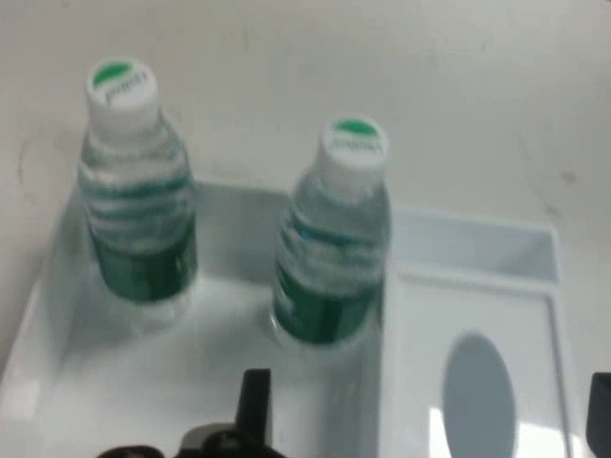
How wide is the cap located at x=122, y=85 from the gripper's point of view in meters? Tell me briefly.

Around 0.030 m across.

